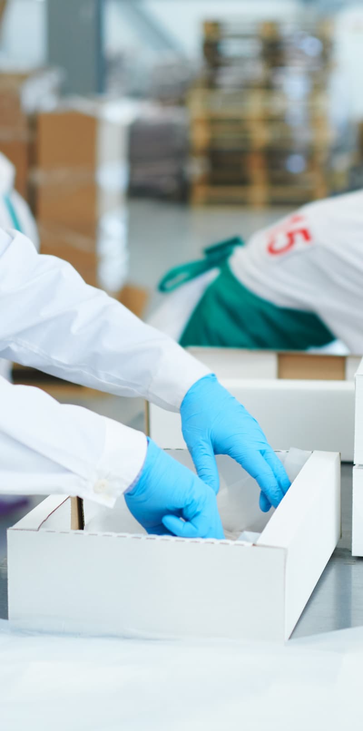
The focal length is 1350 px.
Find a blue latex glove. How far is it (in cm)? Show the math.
Location: (230, 439)
Edge pixels: (187, 392), (281, 499)
Size in pixels = sqrt((281 - 187)^2 + (499 - 392)^2) = 142 px
Physical size: about 20.0 cm
Distance = focal length * physical size / size in pixels = 1350 * 20.0 / 142 = 190.1 cm
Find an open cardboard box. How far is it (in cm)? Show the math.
Location: (177, 567)
Edge pixels: (10, 587), (338, 538)
Size in pixels = sqrt((338 - 10)^2 + (587 - 538)^2) = 332 px
Physical size: about 40.6 cm
Distance = focal length * physical size / size in pixels = 1350 * 40.6 / 332 = 165.1 cm
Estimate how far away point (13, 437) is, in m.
1.640
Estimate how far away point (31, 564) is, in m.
1.672
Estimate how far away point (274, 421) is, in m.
2.125
